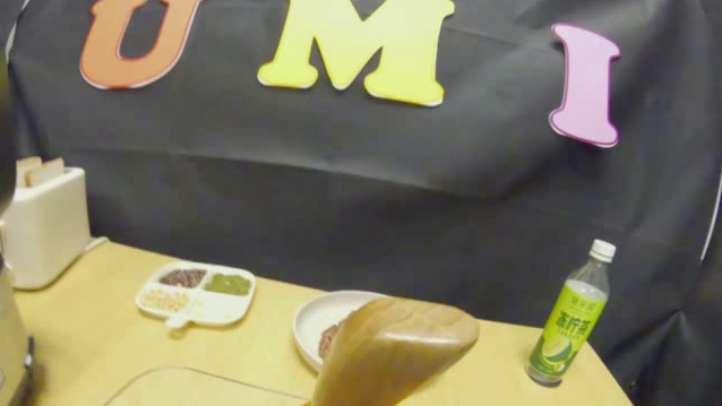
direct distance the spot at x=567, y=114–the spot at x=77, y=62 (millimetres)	1041
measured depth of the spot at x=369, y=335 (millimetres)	80
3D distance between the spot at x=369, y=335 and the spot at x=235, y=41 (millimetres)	736
